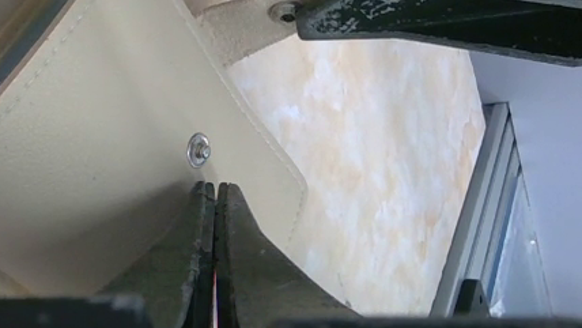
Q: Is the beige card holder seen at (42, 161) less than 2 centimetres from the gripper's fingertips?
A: No.
